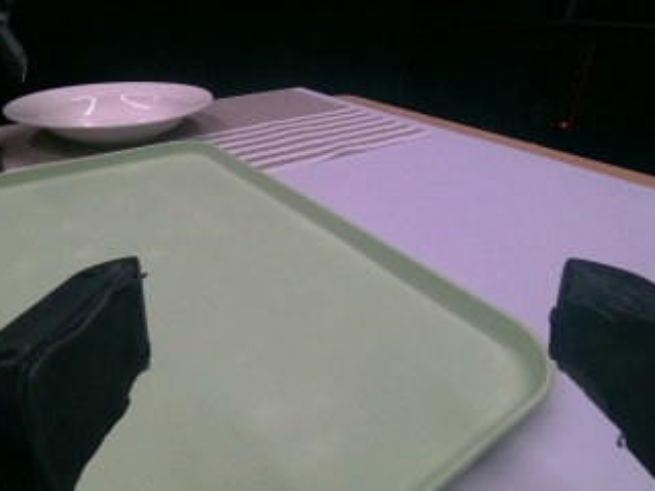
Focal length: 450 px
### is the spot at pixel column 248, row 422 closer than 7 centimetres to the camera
no

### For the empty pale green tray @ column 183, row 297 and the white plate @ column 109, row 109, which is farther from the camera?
the white plate

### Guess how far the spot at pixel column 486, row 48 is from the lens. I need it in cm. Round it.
140 centimetres

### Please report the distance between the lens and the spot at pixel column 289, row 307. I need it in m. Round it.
0.23 metres

